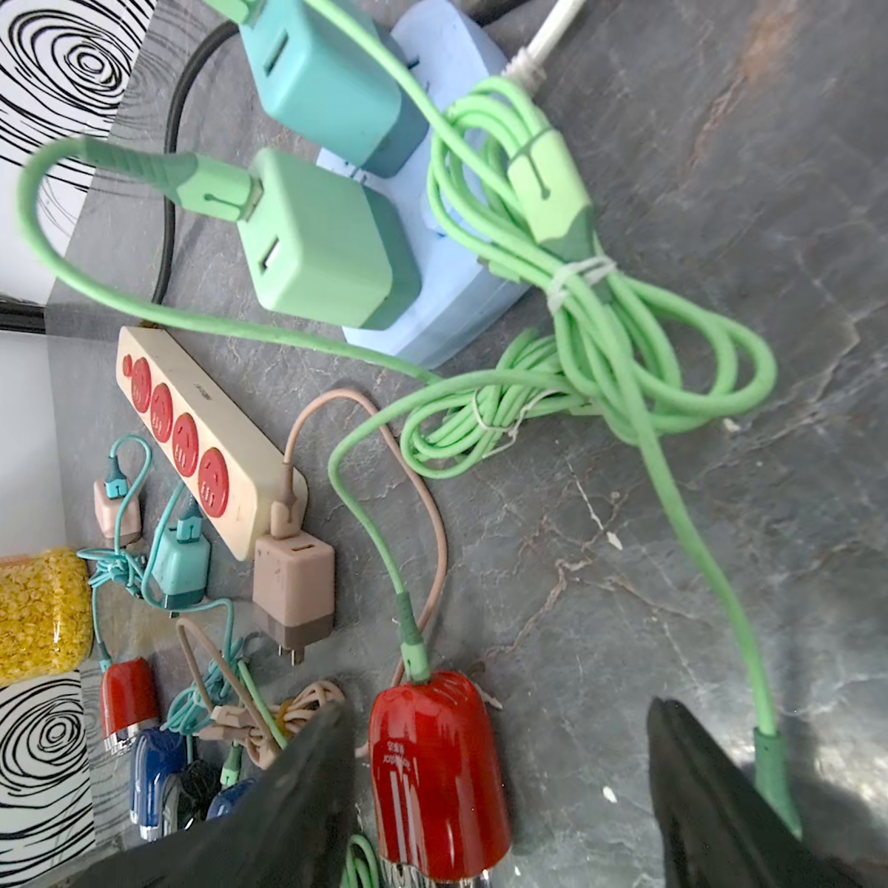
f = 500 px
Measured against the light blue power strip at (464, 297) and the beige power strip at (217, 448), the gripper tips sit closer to the light blue power strip.
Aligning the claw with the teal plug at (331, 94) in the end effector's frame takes 4.9 centimetres to the left and 10.7 centimetres up.
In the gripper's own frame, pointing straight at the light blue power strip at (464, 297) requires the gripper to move up.
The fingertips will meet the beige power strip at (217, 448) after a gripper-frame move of 16.1 centimetres to the left, 4.1 centimetres down and 18.5 centimetres forward.
